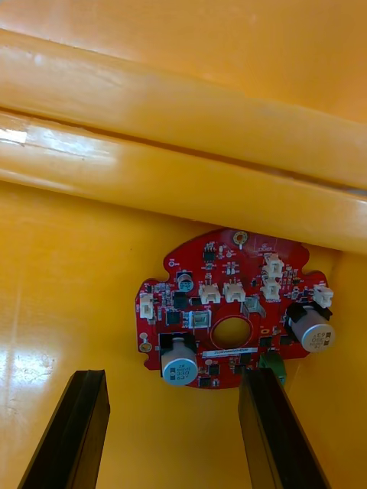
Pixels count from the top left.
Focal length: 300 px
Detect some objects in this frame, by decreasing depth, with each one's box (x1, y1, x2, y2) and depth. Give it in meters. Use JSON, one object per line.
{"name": "red circuit board", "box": [135, 228, 327, 389], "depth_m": 0.133}
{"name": "yellow plastic bin", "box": [0, 0, 367, 489], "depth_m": 0.068}

